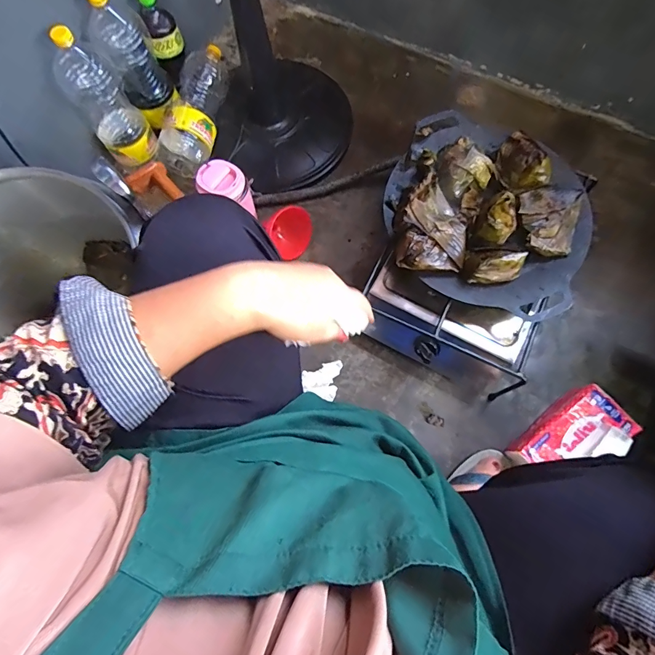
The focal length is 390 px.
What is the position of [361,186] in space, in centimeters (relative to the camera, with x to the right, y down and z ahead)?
(7.7, -31.7, 87.9)

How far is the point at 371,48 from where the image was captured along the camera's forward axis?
1011mm

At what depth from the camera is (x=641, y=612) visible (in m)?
0.272

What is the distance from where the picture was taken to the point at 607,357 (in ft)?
2.511

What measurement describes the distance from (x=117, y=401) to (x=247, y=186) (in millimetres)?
520

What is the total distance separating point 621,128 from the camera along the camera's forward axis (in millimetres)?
896

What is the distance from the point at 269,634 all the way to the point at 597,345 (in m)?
0.825

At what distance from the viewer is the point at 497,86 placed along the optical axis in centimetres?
94.9

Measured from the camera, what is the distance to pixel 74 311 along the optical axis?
28.6 centimetres

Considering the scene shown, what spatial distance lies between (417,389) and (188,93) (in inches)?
31.37

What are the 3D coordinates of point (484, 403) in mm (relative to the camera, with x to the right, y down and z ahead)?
(301, 146, 752)

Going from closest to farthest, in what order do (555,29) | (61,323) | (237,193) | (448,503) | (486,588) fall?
(61,323), (486,588), (448,503), (237,193), (555,29)

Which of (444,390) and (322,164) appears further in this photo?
(322,164)

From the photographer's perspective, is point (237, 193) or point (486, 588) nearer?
point (486, 588)

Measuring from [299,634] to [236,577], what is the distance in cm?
3.7

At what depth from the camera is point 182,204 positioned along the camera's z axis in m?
0.387

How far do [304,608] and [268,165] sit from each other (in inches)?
33.67

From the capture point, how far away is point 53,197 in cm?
62.5

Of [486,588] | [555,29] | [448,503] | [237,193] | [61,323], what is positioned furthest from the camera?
[555,29]

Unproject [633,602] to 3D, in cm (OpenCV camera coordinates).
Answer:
(21.9, 19.7, 28.1)

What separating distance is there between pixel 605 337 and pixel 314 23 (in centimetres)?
104.4

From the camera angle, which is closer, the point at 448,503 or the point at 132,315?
the point at 132,315

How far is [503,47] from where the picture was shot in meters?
0.897
